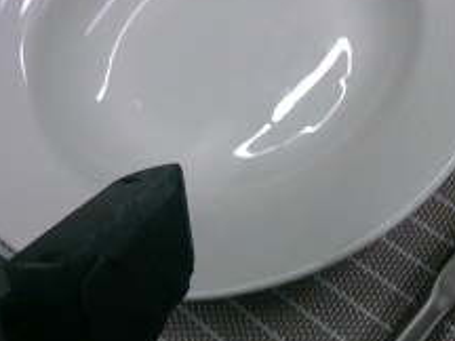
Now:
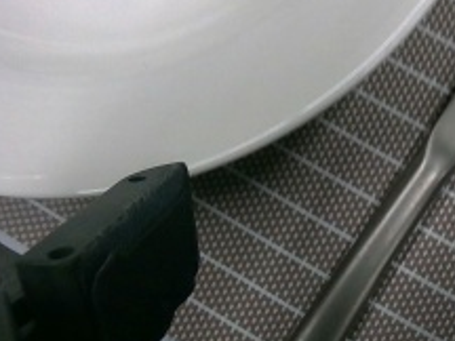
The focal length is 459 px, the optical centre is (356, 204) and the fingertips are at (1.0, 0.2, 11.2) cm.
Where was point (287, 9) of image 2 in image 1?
[327, 179]
